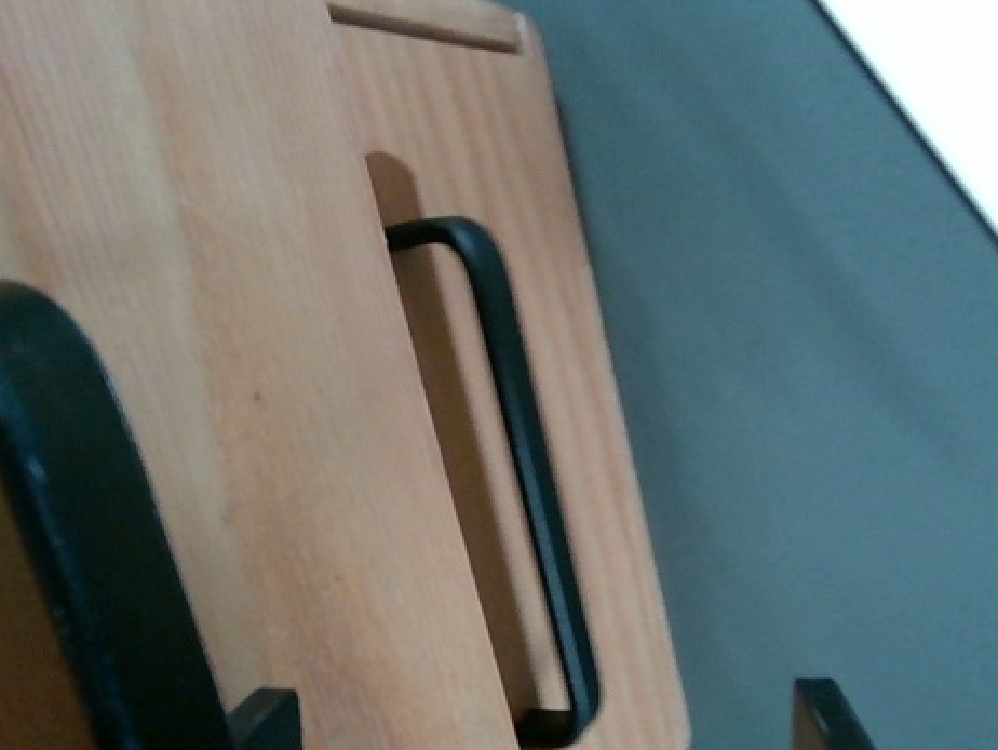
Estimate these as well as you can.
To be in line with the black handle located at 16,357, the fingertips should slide 4.9 centimeters to the left.
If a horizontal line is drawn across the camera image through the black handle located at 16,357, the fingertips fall below it.
